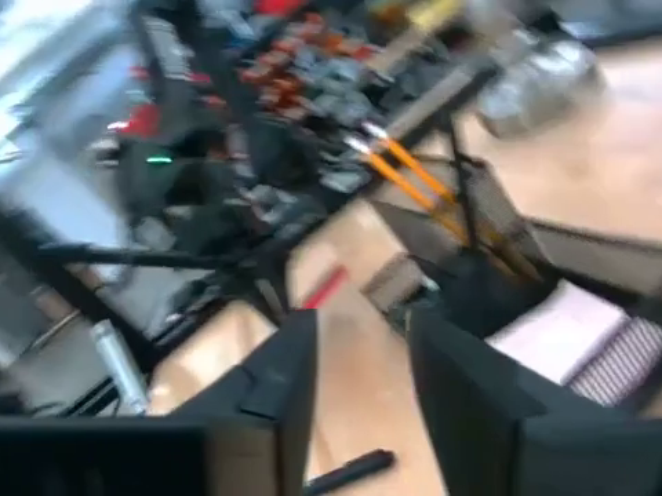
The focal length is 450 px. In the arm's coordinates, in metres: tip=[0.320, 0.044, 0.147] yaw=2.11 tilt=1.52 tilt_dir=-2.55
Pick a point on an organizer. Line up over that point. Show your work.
Organizer: pixel (640, 273)
Spot straight below the gripper: below the image
Offset right in the image ≈ 0.092 m
Offset up in the image ≈ 0.107 m
Image right, in the arm's axes = (cos(yaw), sin(yaw)) = (cos(2.11), sin(2.11)) = (-0.513, 0.858)
Image up, in the arm's axes = (-sin(yaw), cos(yaw)) = (-0.858, -0.513)
Move = offset right × image right + offset up × image up = 0.092 × (-0.513, 0.858) + 0.107 × (-0.858, -0.513) = (-0.139, 0.024) m
Target = tip + move = (0.320, 0.044) + (-0.139, 0.024) = (0.181, 0.068) m
Distance to move = √((-0.139)² + 0.024²) = 0.141 m
Lined up to begin with (within 0.02 m)? 0.141 ≥ 0.02, so no
